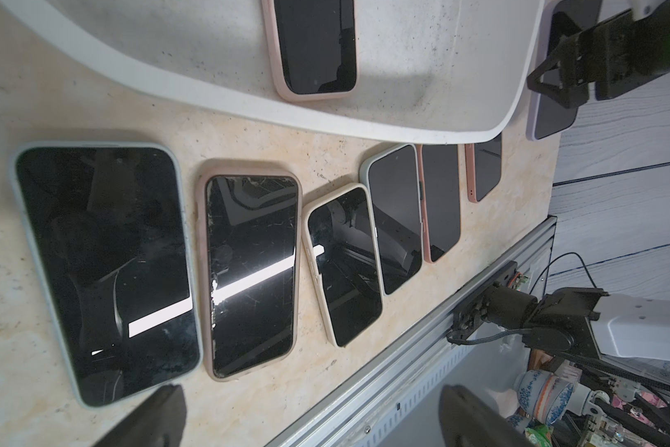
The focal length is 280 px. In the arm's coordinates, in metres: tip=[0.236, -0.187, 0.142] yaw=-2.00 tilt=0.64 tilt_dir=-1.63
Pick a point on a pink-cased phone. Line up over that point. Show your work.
Pink-cased phone: at (267, 8)
Going straight down, the gripper lands at: (200, 273)
Gap right in the picture ≈ 0.054 m
Gap up in the picture ≈ 0.159 m
Picture right, in the arm's axes = (cos(yaw), sin(yaw)) = (cos(-2.00), sin(-2.00)) = (-0.416, -0.909)
Picture up, in the arm's axes = (-sin(yaw), cos(yaw)) = (0.909, -0.416)
Move = gap right * picture right + gap up * picture up = 0.054 * (-0.416, -0.909) + 0.159 * (0.909, -0.416) = (0.122, -0.115) m
Goal = tip + move = (0.236, -0.187) + (0.122, -0.115) = (0.358, -0.302) m
Length of the move = sqrt(0.122^2 + (-0.115)^2) = 0.168 m
Lined up already (within 0.02 m)? 0.168 >= 0.02, so no
